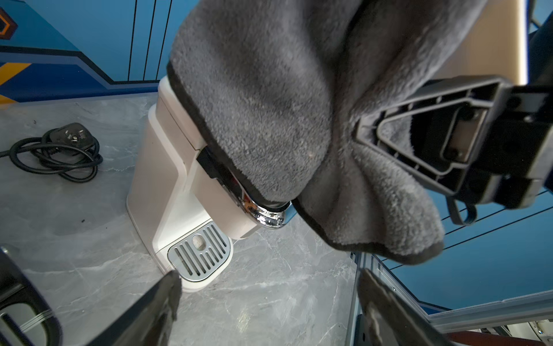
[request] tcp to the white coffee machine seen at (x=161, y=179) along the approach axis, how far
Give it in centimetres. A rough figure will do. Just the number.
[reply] 14
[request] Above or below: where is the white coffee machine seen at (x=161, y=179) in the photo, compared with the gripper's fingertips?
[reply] above
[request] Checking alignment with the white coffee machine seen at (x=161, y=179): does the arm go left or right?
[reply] left
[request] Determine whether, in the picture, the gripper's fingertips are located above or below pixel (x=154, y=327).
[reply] above
